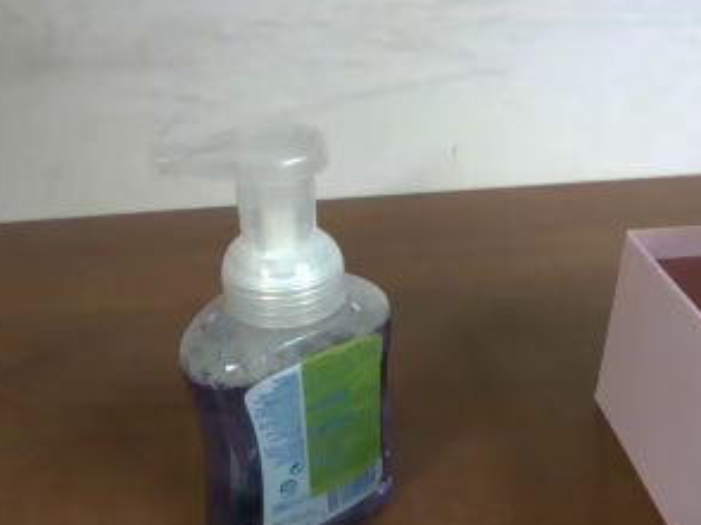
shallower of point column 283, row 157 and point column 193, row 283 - point column 283, row 157
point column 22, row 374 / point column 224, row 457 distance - 20.5 cm
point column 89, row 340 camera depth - 44.5 cm
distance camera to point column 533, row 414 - 38.0 cm
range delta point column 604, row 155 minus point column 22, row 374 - 21.7 cm
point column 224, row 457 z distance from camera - 26.6 cm
